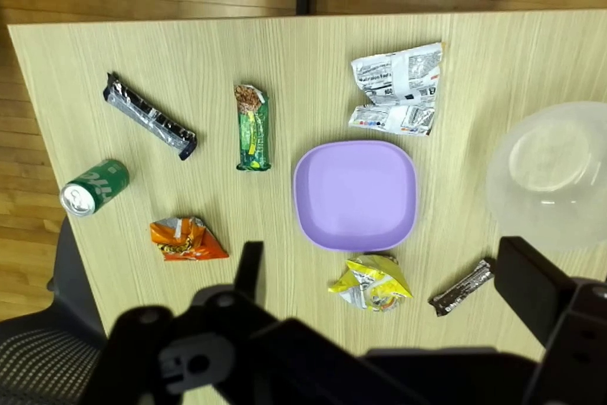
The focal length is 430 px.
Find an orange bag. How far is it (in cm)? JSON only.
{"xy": [187, 239], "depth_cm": 69.9}
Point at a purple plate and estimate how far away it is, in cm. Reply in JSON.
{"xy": [355, 242], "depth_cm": 70.1}
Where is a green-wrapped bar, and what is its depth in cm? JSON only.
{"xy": [253, 132], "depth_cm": 62.9}
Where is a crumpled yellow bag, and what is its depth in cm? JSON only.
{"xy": [372, 283], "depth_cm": 65.8}
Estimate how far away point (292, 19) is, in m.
0.572
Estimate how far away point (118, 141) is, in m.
0.689
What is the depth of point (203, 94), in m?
0.636
